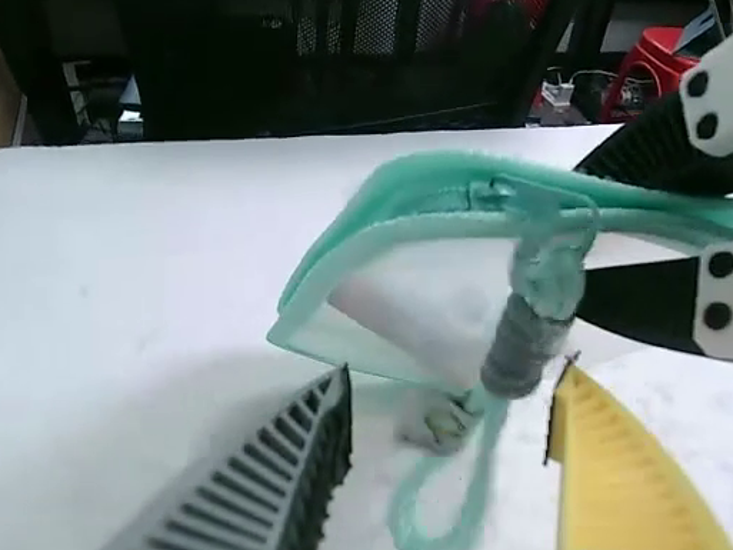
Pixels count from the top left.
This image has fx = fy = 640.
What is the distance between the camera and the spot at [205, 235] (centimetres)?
44 cm

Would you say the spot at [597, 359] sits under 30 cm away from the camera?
no

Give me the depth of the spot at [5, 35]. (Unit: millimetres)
1369 mm

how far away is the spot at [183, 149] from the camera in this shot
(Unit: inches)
20 in

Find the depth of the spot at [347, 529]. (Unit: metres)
0.29 m

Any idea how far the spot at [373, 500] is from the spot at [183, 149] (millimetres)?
333 mm

